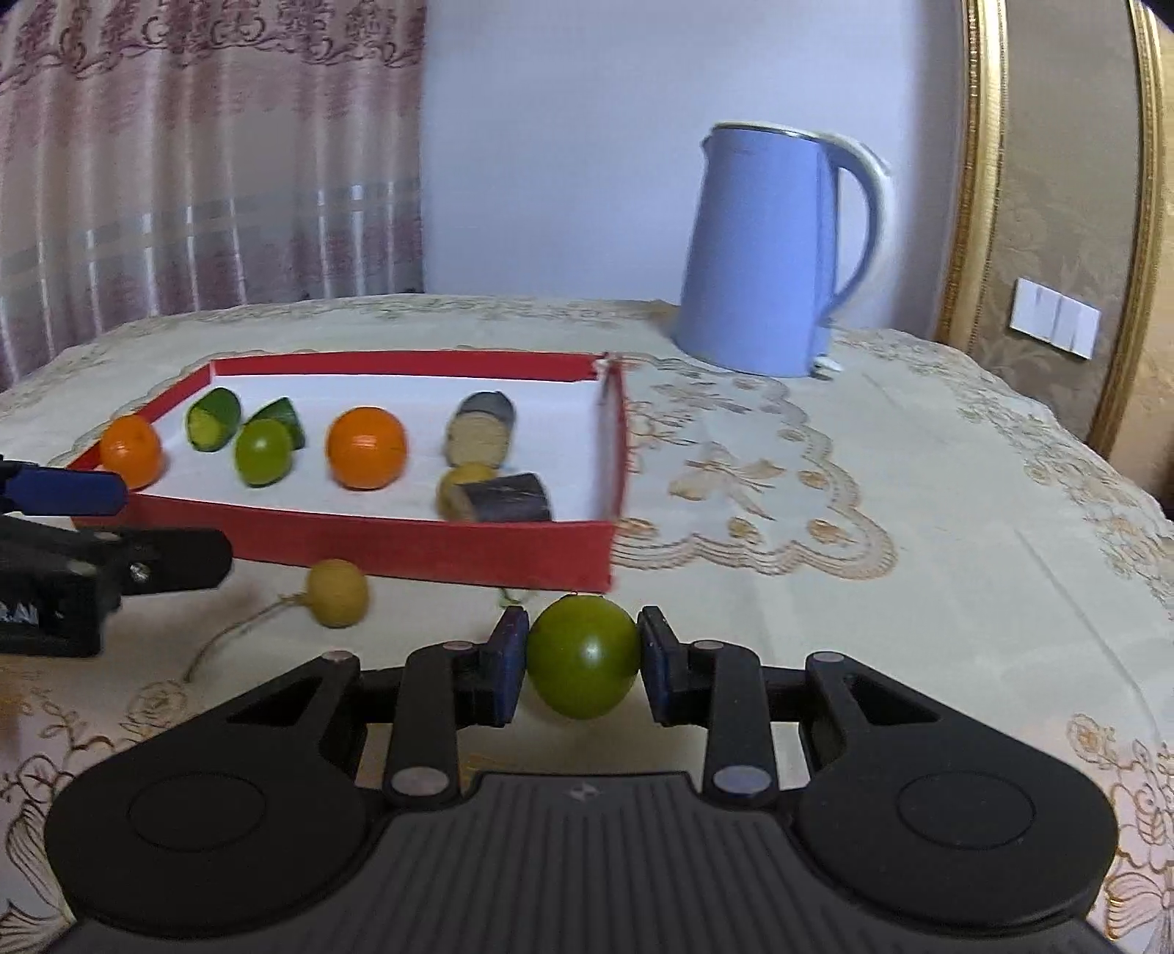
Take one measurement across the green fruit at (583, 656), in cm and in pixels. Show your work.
Real size: about 3.2 cm
Edge pixels: (583, 594), (583, 720)
Apparent size = 720 - 594 = 126 px
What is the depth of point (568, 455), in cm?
31.0
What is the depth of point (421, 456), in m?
0.301
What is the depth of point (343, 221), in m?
1.129
